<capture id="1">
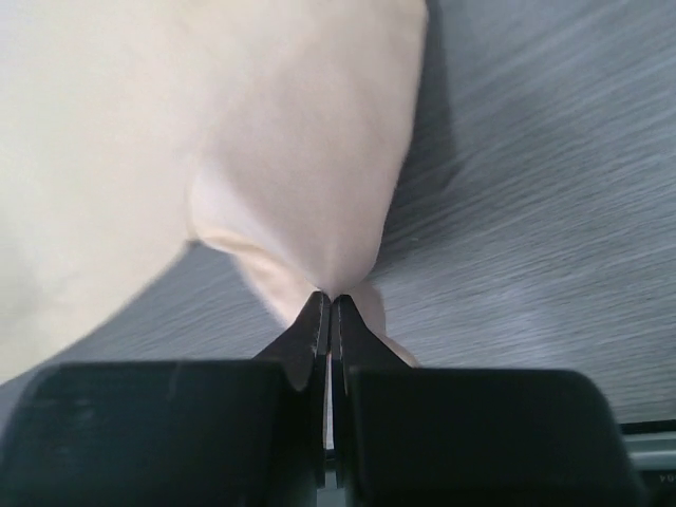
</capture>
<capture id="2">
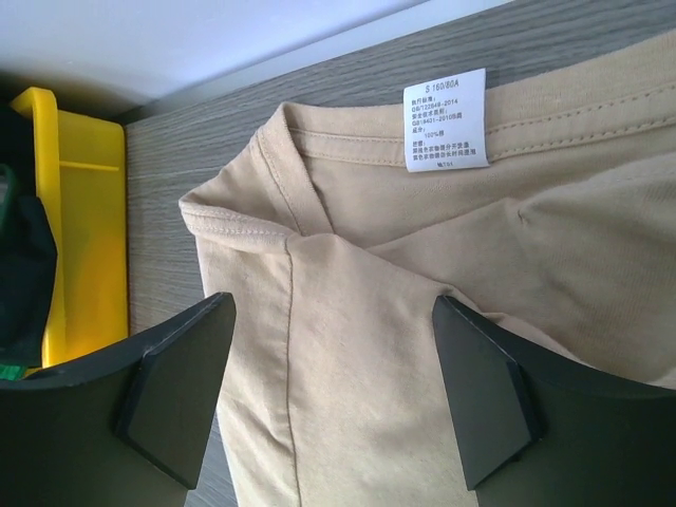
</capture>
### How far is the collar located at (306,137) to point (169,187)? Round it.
14 cm

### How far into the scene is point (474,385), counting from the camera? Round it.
10 cm

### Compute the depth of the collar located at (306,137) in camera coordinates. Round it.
19 cm

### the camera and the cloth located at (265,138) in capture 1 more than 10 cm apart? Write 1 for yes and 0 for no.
1

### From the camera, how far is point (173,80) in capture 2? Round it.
25 cm

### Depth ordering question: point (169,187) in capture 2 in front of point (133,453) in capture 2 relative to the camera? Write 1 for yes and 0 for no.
0

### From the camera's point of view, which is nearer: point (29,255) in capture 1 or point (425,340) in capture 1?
Point (425,340) in capture 1

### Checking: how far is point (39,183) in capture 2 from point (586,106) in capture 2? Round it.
30 cm

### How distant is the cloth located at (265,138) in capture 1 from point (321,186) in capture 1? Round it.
4 cm

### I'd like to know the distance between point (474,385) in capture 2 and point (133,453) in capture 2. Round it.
8 cm

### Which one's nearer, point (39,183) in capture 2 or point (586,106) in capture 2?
Point (586,106) in capture 2

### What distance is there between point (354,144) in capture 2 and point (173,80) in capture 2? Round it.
15 cm

